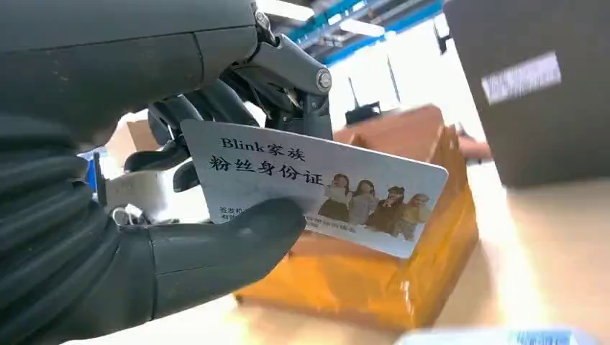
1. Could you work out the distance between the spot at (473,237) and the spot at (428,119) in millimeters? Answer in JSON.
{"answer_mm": 124}
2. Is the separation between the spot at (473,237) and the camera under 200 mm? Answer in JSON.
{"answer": false}
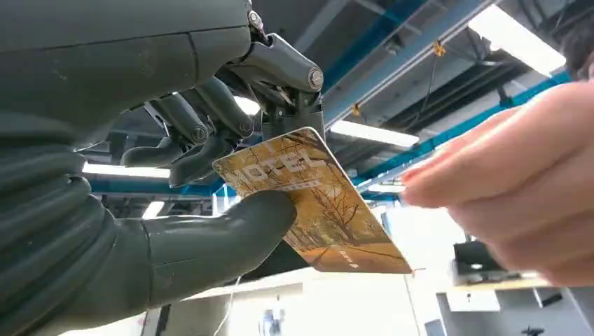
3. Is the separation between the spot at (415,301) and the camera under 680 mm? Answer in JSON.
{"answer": true}
